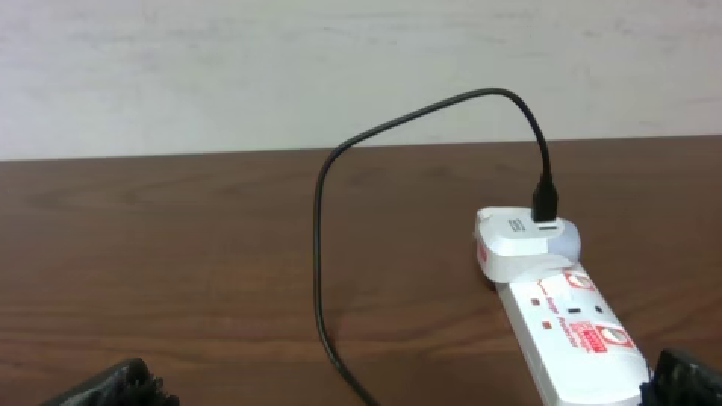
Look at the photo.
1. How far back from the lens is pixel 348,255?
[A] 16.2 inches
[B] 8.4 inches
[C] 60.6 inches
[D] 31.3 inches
A
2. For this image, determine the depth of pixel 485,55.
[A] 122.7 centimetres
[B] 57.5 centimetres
B
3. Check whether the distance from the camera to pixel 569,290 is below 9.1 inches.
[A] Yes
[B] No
B
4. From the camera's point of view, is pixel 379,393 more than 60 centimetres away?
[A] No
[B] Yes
A
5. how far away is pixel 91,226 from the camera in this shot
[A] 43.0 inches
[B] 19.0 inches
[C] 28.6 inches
B
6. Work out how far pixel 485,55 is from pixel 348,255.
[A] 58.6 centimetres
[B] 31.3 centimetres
B
